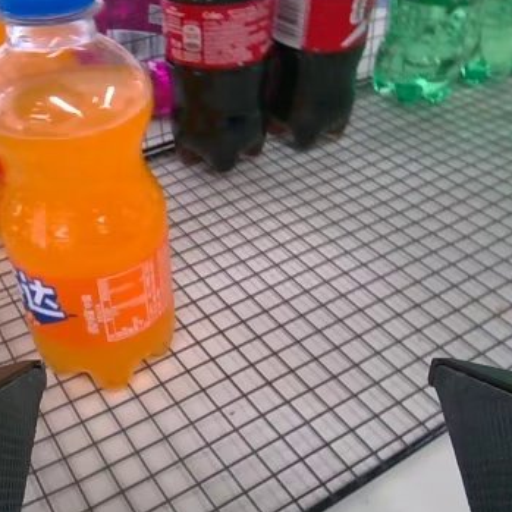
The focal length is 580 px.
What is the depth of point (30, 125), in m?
0.174
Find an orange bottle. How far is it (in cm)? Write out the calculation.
Pixel: (82, 214)
Edge pixels: (3, 183), (147, 165)
Span in pixels = √((147 − 3)² + (183 − 165)²) = 145 px
True span ≈ 5.0 cm
Depth = focal length × true span / span in pixels = 580 × 5.0 / 145 = 20.0 cm
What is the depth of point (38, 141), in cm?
17.6
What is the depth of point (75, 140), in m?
0.177
